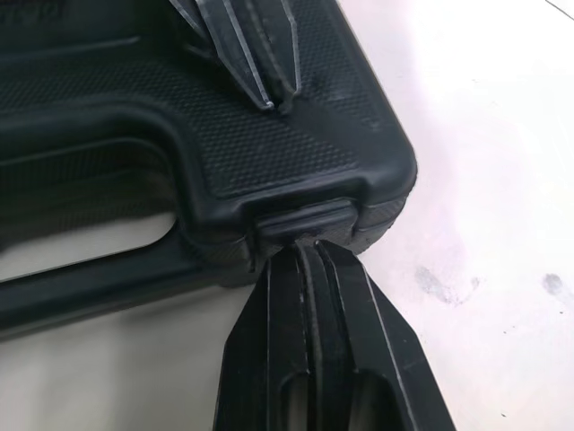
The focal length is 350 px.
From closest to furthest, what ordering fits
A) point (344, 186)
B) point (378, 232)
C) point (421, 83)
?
point (344, 186) < point (378, 232) < point (421, 83)

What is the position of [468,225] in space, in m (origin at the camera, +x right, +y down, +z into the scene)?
(0.067, 0.004, 0.131)

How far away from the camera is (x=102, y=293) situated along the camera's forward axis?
93 mm

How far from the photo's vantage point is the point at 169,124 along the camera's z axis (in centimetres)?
8.7

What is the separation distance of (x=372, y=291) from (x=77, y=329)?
0.098 meters

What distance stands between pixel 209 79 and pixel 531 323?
12.8cm

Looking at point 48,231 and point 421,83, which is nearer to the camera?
point 48,231

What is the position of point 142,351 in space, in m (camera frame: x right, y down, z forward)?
(-0.046, 0.043, 0.112)

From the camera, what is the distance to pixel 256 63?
8.8cm

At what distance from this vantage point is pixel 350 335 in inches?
2.37

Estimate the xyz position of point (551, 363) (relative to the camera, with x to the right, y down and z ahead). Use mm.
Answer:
(85, 48, 113)

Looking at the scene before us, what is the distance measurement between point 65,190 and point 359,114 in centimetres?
8.7

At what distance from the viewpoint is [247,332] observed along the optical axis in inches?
2.50

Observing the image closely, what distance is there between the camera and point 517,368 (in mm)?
112

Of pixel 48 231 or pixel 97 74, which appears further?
pixel 48 231

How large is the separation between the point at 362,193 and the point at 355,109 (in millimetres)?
23

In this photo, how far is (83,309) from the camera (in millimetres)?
94

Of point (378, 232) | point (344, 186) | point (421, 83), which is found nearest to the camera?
point (344, 186)

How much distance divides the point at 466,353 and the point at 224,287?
0.081 meters

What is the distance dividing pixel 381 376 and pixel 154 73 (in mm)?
89

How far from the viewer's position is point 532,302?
120 mm

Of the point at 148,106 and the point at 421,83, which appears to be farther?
the point at 421,83

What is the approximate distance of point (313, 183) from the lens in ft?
0.275
